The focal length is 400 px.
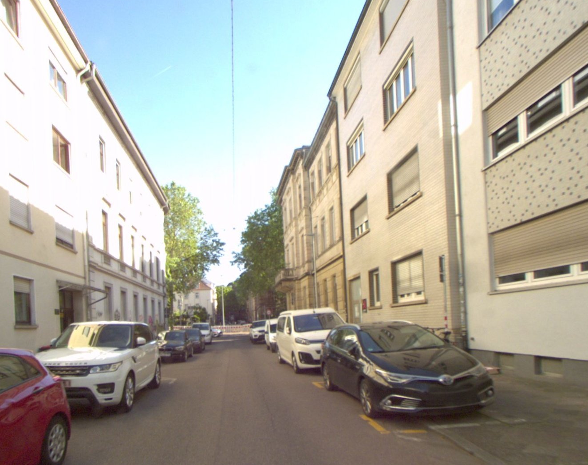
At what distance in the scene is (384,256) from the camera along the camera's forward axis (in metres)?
15.6

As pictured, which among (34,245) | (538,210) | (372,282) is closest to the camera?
(538,210)

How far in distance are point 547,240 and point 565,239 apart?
0.42 m

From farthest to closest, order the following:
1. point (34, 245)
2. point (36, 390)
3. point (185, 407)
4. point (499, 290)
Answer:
point (34, 245), point (499, 290), point (185, 407), point (36, 390)

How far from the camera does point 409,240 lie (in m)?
13.7

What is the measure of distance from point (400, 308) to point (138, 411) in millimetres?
9366

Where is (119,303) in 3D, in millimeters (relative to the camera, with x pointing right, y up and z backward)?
(-9300, -3565, -19999)

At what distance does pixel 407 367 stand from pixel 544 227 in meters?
4.39

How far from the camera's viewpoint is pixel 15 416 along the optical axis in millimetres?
3171

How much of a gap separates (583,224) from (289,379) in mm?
7309

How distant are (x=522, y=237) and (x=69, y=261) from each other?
14.0 meters

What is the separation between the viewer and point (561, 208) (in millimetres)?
8254

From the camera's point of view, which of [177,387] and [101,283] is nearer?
[177,387]

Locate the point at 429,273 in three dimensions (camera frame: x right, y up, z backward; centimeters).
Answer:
(370, -123, -1215)

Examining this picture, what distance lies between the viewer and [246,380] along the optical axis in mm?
11068

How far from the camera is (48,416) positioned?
3729 mm

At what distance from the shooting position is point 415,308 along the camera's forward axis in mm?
13025

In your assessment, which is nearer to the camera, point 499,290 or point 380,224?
point 499,290

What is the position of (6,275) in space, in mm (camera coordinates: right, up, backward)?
(-7800, -1041, -9894)

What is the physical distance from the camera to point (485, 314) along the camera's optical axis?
10071mm

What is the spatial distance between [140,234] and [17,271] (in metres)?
16.3

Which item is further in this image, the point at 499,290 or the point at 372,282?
the point at 372,282

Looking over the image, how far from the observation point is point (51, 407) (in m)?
3.85
